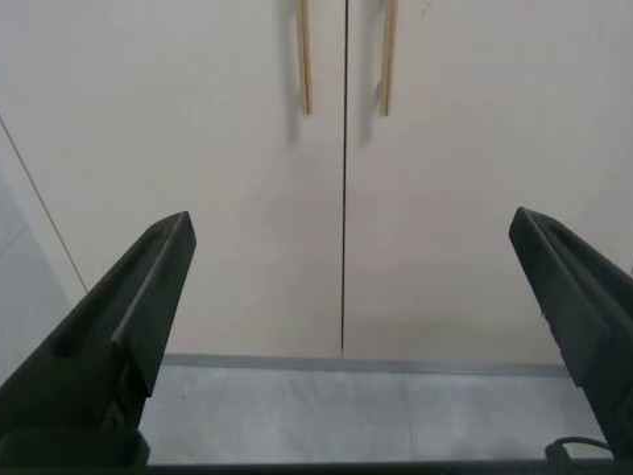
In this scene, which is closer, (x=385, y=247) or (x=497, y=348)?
(x=385, y=247)

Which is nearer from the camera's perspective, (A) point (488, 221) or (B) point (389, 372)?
(A) point (488, 221)

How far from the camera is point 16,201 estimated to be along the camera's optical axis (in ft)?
1.856

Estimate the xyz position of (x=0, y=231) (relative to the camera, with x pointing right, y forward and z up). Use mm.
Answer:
(-401, 546, 8)

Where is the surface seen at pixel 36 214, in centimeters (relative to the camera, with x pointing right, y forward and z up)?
(-37.6, 57.7, 3.1)

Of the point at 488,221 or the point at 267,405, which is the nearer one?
the point at 488,221

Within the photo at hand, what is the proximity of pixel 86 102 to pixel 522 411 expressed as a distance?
846mm

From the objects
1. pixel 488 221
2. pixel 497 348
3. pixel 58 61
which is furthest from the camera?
pixel 497 348

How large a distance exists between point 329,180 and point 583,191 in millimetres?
312

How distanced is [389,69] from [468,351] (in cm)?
50.3

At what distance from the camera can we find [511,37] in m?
0.411

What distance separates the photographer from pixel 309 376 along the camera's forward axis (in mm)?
840

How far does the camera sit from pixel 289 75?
0.447 metres

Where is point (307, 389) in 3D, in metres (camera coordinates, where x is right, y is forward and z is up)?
(-0.014, 0.822, -0.294)

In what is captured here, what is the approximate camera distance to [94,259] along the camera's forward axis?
62.2 cm

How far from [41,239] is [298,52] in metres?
0.449

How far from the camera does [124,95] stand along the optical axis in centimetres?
47.0

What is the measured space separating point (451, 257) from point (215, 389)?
524 millimetres

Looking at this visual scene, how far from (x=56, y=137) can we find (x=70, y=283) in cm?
24.8

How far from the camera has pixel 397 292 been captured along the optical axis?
0.638 meters

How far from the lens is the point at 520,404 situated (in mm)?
782

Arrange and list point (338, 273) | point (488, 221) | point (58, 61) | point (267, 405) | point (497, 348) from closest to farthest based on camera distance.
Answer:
1. point (58, 61)
2. point (488, 221)
3. point (338, 273)
4. point (497, 348)
5. point (267, 405)

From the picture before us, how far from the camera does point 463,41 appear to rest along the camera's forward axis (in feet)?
1.365
